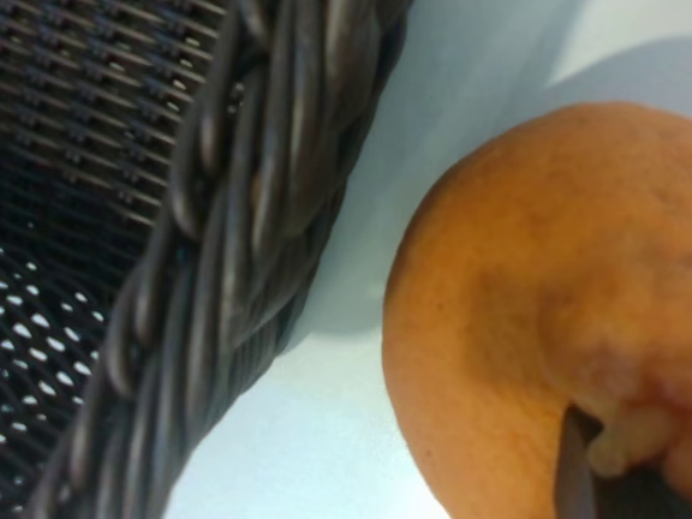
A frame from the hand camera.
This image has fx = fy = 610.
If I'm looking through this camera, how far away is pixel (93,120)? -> 19.3 centimeters.
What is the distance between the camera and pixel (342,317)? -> 17.8 centimeters.
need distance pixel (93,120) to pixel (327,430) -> 11.9 centimeters.
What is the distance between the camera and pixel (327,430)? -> 18.4 centimeters.
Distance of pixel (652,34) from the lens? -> 14.2 centimeters.
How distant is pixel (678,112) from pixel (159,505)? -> 13.4 centimeters.
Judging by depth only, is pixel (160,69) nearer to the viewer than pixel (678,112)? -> No.
